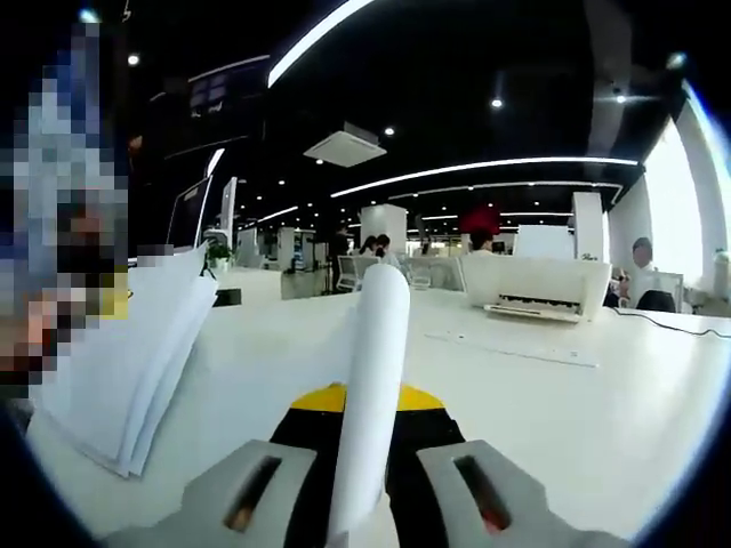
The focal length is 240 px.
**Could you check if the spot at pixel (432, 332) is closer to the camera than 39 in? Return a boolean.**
True

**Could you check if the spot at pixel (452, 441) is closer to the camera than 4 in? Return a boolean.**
True

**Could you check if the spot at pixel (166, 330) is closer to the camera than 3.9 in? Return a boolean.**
False

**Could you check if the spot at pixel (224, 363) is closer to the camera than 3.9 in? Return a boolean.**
False

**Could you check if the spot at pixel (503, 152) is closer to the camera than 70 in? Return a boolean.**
False

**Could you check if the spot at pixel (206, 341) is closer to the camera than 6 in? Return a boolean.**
False

